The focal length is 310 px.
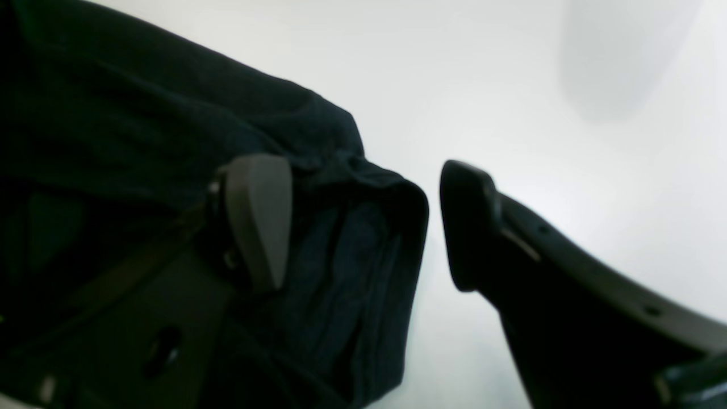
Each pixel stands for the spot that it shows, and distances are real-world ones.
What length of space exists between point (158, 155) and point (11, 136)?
2.55 inches

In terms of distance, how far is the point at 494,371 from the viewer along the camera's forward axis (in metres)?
0.182

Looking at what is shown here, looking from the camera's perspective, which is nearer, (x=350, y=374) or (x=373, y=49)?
(x=350, y=374)

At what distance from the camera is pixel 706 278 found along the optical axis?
220mm

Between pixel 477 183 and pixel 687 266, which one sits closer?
pixel 477 183

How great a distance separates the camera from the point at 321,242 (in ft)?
0.521

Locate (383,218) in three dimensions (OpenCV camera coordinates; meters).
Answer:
(0.010, 0.007, 0.164)

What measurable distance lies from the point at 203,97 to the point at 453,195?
0.457 feet

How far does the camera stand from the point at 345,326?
5.89 inches

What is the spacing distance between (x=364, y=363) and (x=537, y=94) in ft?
0.708

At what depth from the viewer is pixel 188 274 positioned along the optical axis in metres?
0.070

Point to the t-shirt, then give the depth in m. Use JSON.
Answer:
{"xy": [391, 238], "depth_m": 0.164}

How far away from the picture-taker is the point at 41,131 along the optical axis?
0.143 metres

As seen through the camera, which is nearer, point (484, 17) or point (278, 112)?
point (278, 112)

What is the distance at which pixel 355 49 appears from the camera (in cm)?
20.9

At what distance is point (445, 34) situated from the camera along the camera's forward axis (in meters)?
0.223

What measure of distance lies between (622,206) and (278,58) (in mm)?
257

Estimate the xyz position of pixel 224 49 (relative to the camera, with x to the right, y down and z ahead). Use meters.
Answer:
(-0.087, -0.097, 0.194)
